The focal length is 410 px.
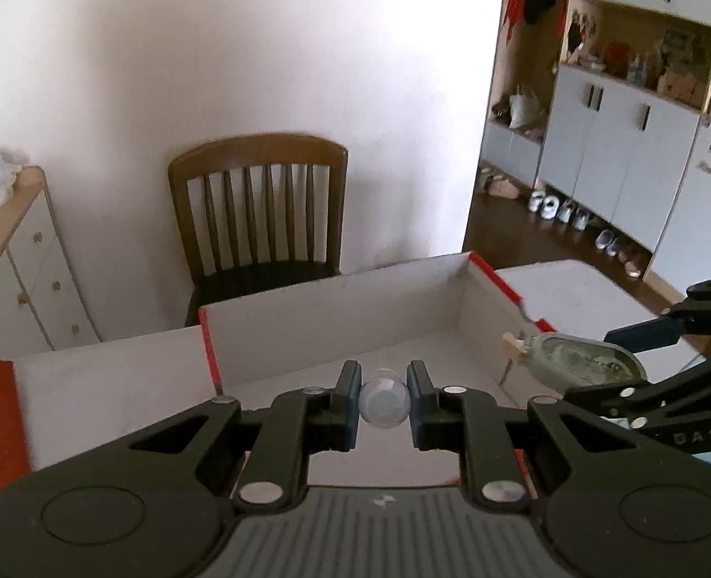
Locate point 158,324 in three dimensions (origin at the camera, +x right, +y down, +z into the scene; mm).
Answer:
(-611, 112, 1173)

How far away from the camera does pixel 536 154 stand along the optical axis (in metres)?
2.413

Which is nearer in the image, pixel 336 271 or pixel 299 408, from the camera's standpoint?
pixel 299 408

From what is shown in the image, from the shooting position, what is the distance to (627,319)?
49.9cm

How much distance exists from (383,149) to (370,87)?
0.620 ft

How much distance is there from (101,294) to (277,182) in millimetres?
611

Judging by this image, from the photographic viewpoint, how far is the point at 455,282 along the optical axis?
43.2cm

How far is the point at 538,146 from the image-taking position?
2386 mm

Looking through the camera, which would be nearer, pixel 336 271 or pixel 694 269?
pixel 336 271

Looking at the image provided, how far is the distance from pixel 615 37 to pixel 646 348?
265.0cm

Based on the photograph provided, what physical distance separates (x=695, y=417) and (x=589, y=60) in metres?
2.685

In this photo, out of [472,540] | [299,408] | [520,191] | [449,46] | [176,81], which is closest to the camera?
[472,540]

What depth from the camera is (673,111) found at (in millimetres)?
1429

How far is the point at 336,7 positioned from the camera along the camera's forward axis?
0.832 metres

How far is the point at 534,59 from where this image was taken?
236.7 centimetres

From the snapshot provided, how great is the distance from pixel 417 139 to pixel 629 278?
5.157 feet

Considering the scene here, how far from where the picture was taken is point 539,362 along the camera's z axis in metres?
0.218

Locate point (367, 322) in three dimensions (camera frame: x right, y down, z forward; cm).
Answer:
(1.2, 3.4, 41.6)

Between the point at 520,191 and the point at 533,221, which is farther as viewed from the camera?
the point at 520,191

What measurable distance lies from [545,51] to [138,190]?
2646 mm

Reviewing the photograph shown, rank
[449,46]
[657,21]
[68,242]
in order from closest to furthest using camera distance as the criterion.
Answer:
[68,242], [449,46], [657,21]

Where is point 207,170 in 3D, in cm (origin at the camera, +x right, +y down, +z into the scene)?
(-36.3, -28.3, 92.9)

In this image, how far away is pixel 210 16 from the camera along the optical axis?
0.744m
